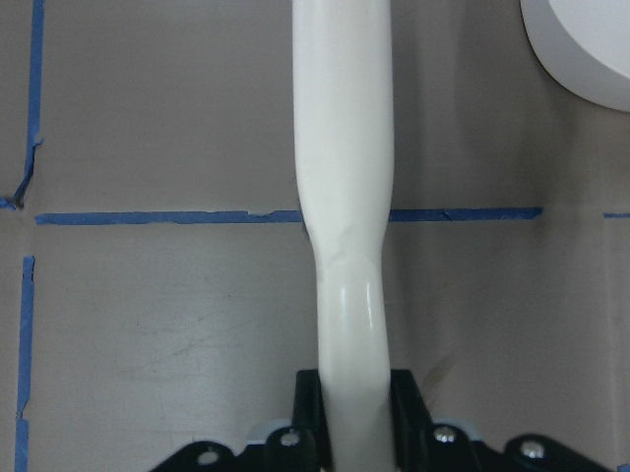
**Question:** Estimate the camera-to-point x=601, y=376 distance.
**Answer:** Point x=601, y=376 appears at a camera distance of 37.5 centimeters.

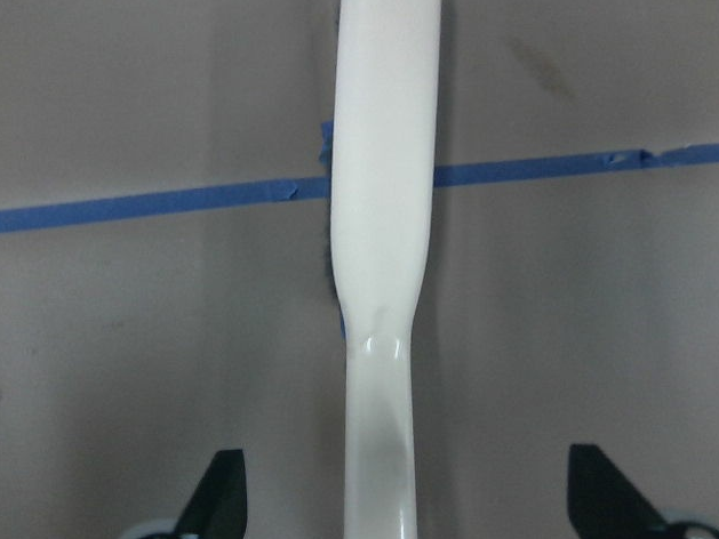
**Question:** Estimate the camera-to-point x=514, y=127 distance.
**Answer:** Point x=514, y=127 appears at a camera distance of 25.8 centimeters.

